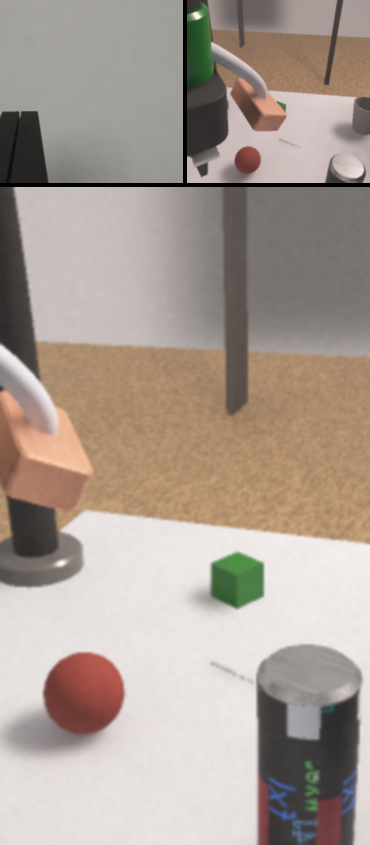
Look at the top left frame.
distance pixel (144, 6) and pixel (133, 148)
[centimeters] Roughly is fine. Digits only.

14

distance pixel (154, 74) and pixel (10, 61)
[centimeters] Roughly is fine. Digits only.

13

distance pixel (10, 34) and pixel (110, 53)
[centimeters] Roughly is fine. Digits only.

9

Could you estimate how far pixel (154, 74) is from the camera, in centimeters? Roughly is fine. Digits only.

25

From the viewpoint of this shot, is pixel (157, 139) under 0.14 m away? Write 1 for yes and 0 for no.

0

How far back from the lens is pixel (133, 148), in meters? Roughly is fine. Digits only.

0.29

